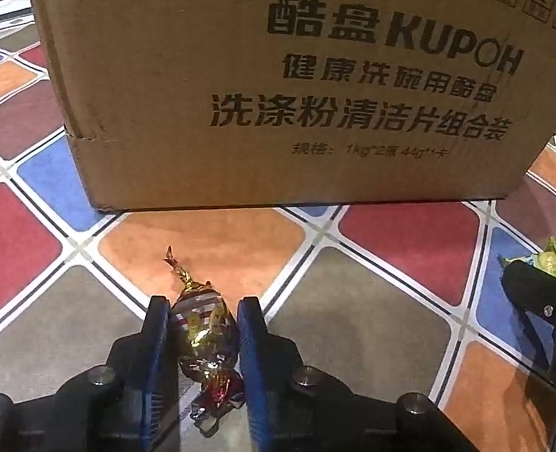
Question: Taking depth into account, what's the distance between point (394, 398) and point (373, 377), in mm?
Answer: 12 mm

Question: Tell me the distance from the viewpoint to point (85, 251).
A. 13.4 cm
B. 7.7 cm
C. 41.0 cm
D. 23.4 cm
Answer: A

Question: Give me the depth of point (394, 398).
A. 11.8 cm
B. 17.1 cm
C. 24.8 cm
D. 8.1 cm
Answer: A

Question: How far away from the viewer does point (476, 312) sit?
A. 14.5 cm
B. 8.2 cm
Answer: A

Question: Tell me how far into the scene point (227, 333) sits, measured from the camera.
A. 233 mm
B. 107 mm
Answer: B

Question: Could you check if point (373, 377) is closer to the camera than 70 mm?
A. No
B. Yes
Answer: A

